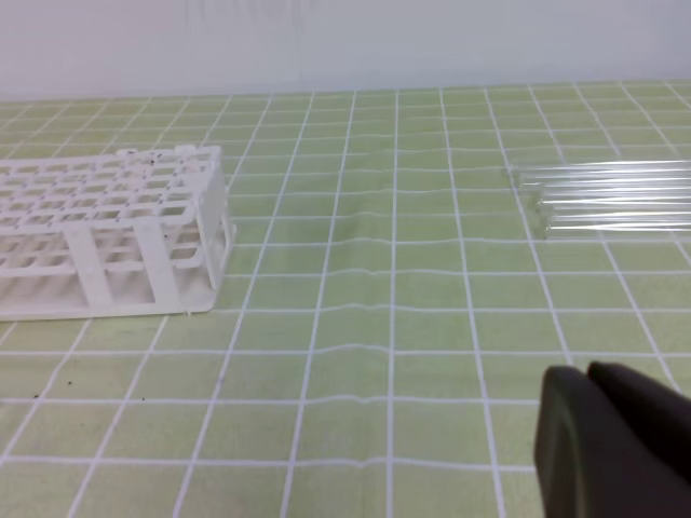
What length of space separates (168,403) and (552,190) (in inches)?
13.38

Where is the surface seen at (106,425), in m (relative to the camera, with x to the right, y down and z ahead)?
(-0.117, 0.076, 0.339)

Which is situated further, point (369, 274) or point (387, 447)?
point (369, 274)

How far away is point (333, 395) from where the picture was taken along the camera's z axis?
345mm

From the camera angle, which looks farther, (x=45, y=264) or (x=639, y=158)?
(x=639, y=158)

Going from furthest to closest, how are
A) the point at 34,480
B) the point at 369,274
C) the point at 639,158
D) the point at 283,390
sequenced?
1. the point at 639,158
2. the point at 369,274
3. the point at 283,390
4. the point at 34,480

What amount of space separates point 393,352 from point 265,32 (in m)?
0.50

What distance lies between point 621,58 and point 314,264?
0.50 m

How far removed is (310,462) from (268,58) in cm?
56.6

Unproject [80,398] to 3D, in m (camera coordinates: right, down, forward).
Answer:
(-0.137, 0.066, 0.356)

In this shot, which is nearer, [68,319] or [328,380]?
[328,380]

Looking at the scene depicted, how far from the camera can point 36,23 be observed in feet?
2.45

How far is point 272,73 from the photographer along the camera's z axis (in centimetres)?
76.7

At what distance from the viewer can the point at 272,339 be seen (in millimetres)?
387

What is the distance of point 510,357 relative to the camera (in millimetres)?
362

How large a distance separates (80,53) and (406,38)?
37.5 cm

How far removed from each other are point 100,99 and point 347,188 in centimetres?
37.7

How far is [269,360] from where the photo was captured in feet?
1.22

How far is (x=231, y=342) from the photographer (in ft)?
1.27

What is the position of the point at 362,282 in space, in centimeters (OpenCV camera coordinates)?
(1.8, 0.3, 43.0)

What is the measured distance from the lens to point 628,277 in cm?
41.8

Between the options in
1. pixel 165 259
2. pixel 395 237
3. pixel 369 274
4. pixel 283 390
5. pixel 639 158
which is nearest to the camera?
pixel 283 390

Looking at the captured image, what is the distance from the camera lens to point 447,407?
0.33 meters
